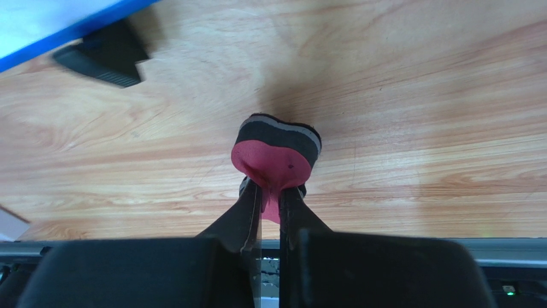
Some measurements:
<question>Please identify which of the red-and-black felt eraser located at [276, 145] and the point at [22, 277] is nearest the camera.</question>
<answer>The red-and-black felt eraser located at [276, 145]</answer>
